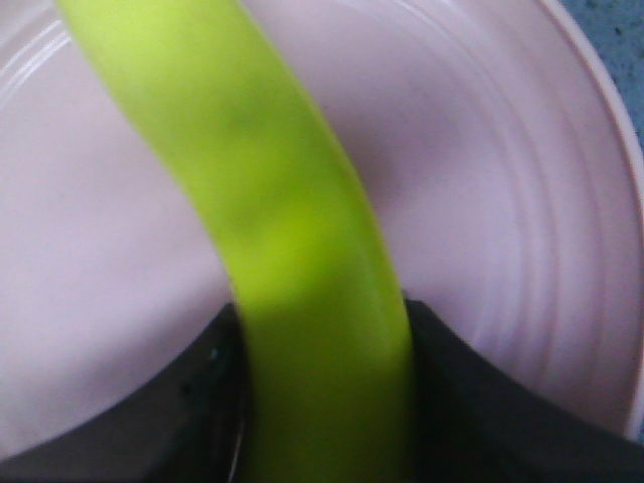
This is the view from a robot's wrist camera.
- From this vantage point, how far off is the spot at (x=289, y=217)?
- Estimated at 10.6 centimeters.
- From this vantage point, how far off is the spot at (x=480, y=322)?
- Estimated at 12.6 centimeters.
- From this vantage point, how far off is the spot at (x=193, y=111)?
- Estimated at 10.7 centimeters.
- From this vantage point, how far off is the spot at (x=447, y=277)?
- Estimated at 12.8 centimeters.
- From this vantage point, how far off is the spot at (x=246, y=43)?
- Estimated at 11.3 centimeters.
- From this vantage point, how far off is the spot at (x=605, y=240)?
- Estimated at 12.2 centimeters.
